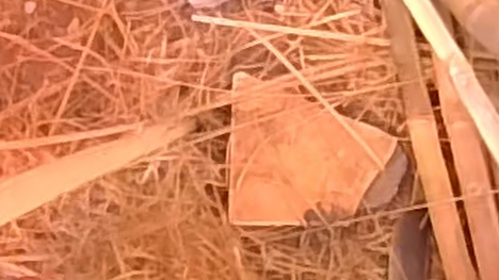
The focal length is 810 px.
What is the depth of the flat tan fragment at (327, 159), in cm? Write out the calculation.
Edge pixels: (228, 160), (406, 160)
Actual size: about 17.2 cm
Apparent size = 406 - 228 = 178 px
Distance = focal length * actual size / apparent size = 810 * 17.2 / 178 = 78.3 cm
